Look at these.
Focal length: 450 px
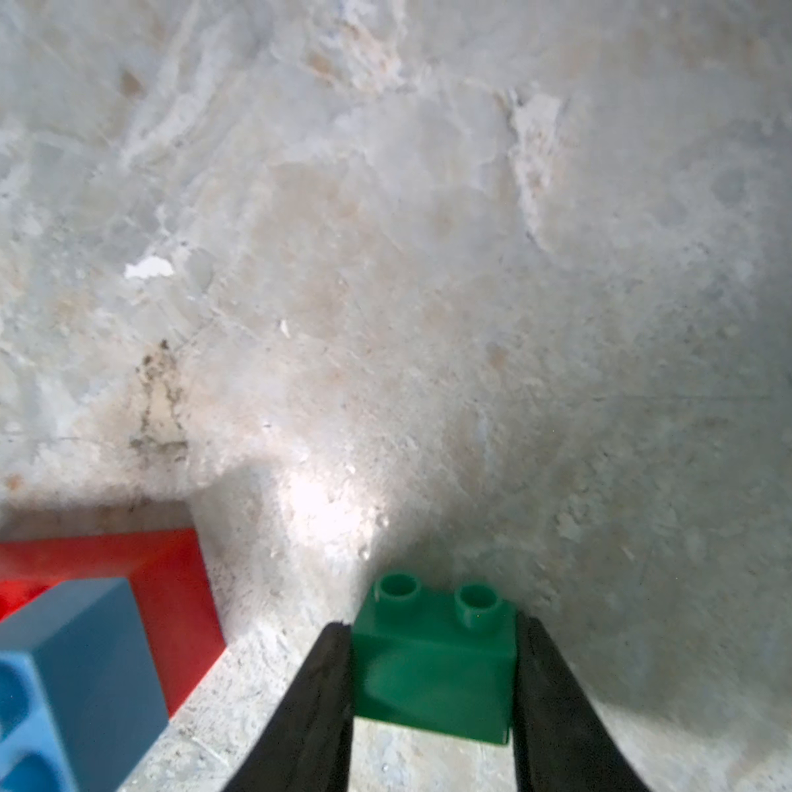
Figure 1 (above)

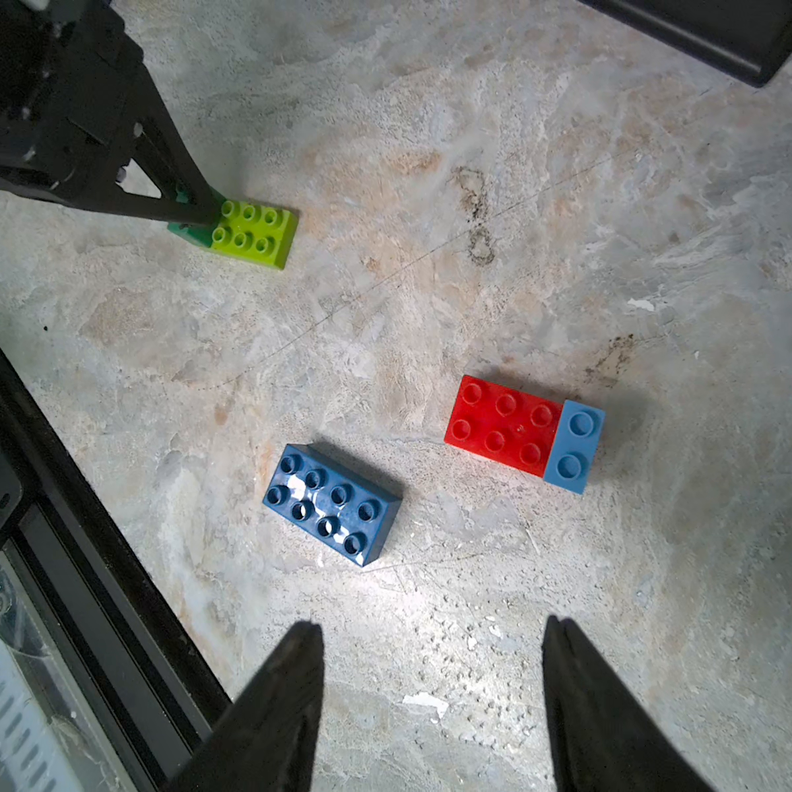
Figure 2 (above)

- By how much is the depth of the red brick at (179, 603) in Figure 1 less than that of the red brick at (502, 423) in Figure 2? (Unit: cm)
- 10.2 centimeters
